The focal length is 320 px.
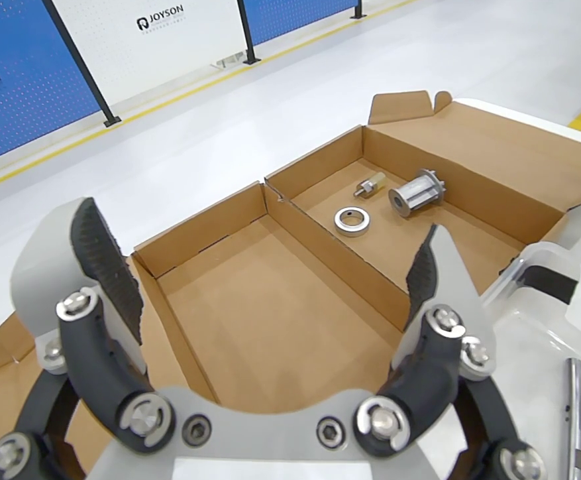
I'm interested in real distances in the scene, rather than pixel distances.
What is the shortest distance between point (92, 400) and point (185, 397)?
1.9 centimetres

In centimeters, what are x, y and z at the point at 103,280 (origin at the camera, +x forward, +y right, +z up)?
(8.6, -5.3, -1.2)

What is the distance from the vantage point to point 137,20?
217.7 centimetres

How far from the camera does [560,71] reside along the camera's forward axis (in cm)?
203.4

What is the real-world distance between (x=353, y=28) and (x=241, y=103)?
173.5 centimetres

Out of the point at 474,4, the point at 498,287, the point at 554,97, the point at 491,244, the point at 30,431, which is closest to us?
the point at 30,431

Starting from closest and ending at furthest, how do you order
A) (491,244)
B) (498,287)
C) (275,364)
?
(498,287) < (275,364) < (491,244)

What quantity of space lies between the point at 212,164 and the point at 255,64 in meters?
1.58

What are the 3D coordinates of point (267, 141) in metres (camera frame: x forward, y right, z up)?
(1.927, -0.137, 0.609)

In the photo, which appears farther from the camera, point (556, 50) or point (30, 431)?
point (556, 50)

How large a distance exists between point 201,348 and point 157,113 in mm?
2570

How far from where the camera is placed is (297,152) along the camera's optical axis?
1.81 meters

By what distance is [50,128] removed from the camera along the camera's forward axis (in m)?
2.25

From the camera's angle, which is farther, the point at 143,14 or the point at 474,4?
the point at 474,4

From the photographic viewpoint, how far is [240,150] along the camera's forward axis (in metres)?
1.90

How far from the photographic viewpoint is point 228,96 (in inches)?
96.65

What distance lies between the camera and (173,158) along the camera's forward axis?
1950mm

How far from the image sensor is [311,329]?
0.38m

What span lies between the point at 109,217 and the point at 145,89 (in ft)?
4.91

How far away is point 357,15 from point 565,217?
3.90 meters

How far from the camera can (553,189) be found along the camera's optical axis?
1.367ft

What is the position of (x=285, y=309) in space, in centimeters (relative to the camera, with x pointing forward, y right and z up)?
(40.2, -0.6, -8.5)
